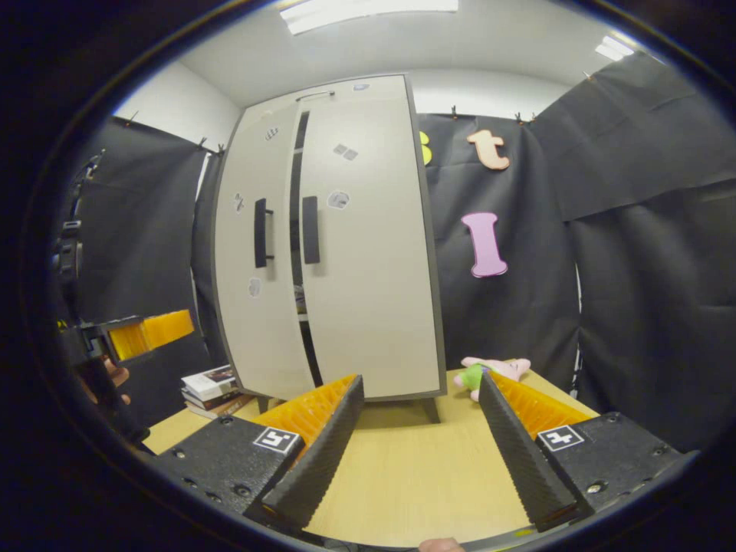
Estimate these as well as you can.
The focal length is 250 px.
the spot at (x=613, y=280) depth from viewpoint (mm) = 597
larger camera distance the spot at (x=418, y=468) or the spot at (x=538, y=432) = spot at (x=418, y=468)
distance from camera to the spot at (x=321, y=393) (mm) = 121
camera proximity the spot at (x=368, y=154) vs the spot at (x=326, y=421) = spot at (x=326, y=421)
Distance (the spot at (x=520, y=422), the spot at (x=321, y=393)) (mm) = 103
